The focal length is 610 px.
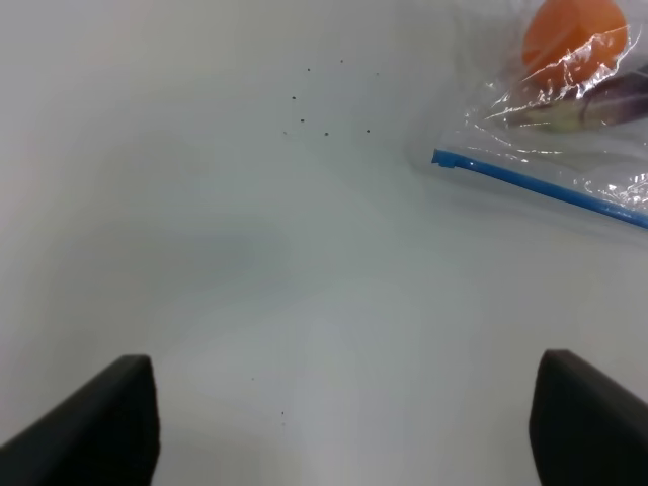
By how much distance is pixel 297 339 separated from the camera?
41.6 cm

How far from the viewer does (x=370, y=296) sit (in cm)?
42.9

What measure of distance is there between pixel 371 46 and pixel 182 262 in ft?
0.757

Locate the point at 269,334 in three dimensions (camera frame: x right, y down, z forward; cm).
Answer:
(-3.6, 6.4, 41.7)

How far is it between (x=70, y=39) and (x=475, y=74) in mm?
320

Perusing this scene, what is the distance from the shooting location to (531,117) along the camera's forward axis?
493mm

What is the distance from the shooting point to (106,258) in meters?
0.427

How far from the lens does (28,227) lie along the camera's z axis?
1.411ft

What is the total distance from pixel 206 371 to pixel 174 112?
0.638ft

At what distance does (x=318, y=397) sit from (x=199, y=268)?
12.0 centimetres

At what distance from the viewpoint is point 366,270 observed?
435 mm

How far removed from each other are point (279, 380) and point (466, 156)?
0.222 m

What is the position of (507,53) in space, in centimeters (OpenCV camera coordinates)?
(15.3, -15.5, 51.6)

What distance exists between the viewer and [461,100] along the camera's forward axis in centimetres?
49.5

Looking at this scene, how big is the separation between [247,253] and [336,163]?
0.097m

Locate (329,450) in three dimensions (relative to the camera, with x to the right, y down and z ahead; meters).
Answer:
(0.004, 0.134, 0.394)

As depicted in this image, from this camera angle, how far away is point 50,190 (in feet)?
1.441

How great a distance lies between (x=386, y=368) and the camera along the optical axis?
414 mm
